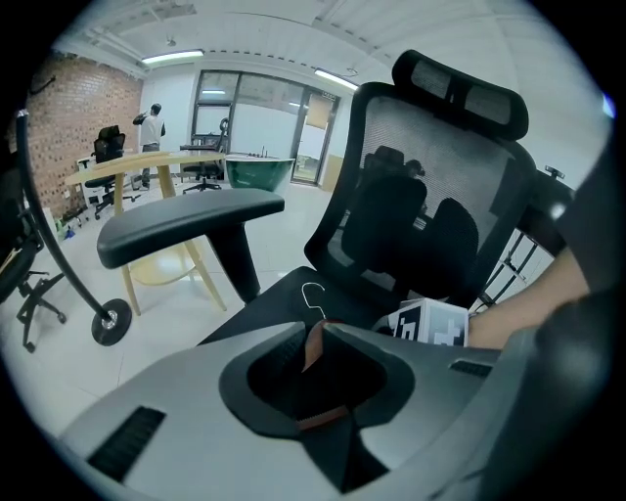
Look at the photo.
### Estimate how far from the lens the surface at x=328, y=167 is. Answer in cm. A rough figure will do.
Roughly 518 centimeters from the viewpoint.

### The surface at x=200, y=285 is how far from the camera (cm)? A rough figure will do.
Maybe 114 centimeters.

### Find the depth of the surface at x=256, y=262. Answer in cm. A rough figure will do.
Maybe 156 centimeters.

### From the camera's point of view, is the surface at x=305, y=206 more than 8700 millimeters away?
no

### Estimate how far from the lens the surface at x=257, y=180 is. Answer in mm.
Depth: 3387 millimeters.

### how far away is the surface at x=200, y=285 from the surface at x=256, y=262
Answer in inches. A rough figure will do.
~24 inches

